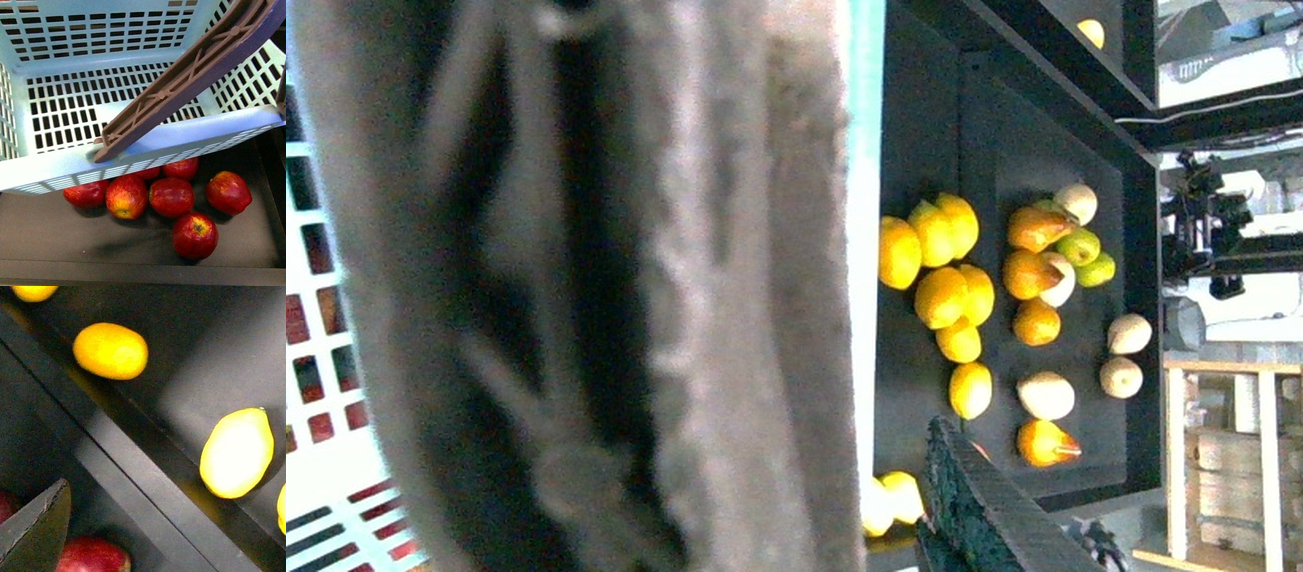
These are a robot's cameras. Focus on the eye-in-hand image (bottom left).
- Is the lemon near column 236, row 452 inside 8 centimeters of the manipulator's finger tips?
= Nope
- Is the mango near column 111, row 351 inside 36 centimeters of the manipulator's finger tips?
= Yep
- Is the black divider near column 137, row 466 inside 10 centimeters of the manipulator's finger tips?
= Nope
